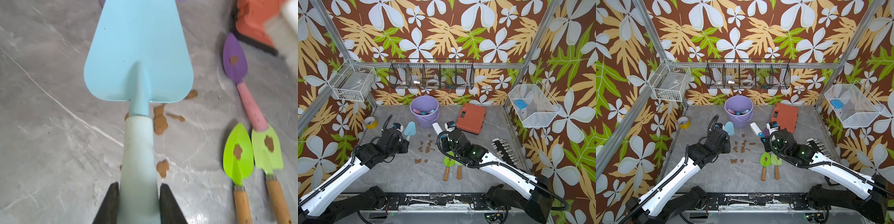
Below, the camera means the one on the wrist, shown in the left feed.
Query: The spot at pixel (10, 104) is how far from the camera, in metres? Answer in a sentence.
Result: Relative to the camera, the spot at pixel (10, 104) sits at a depth of 0.265 m.
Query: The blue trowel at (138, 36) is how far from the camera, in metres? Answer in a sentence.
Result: Relative to the camera, the blue trowel at (138, 36) sits at a depth of 0.113 m.
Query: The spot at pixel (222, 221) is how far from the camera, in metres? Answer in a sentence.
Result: Relative to the camera, the spot at pixel (222, 221) sits at a depth of 0.328 m.
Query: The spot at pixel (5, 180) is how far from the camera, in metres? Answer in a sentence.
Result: Relative to the camera, the spot at pixel (5, 180) sits at a depth of 0.248 m.
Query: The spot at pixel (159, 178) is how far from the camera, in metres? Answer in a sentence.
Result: Relative to the camera, the spot at pixel (159, 178) sits at a depth of 0.310 m.
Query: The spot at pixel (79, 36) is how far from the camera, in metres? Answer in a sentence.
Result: Relative to the camera, the spot at pixel (79, 36) sits at a depth of 0.317 m.
